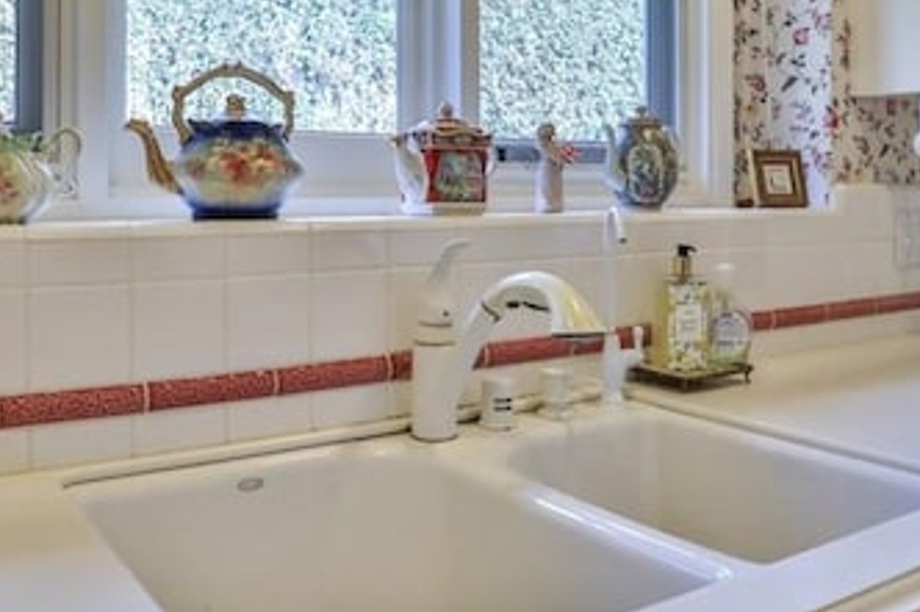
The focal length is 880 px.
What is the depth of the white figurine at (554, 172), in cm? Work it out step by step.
Edge pixels: (550, 121), (550, 213)
Real size ≈ 14.6 cm
Size in pixels = 213 - 121 = 92 px
Depth = focal length · real size / size in pixels = 880 · 14.6 / 92 = 139.7 cm
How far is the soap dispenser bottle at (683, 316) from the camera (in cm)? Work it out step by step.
Edge pixels: (691, 243), (675, 373)
Real size ≈ 19.6 cm
Size in pixels = √((691 - 675)² + (373 - 243)²) = 131 px
Depth = focal length · real size / size in pixels = 880 · 19.6 / 131 = 131.7 cm
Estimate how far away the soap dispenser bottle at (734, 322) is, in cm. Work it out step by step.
Edge pixels: (731, 263), (730, 365)
Real size ≈ 15.5 cm
Size in pixels = √((731 - 730)² + (365 - 263)²) = 102 px
Depth = focal length · real size / size in pixels = 880 · 15.5 / 102 = 133.7 cm
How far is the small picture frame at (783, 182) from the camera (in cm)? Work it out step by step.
Edge pixels: (779, 148), (779, 208)
Real size ≈ 11.5 cm
Size in pixels = 208 - 148 = 60 px
Depth = focal length · real size / size in pixels = 880 · 11.5 / 60 = 168.7 cm
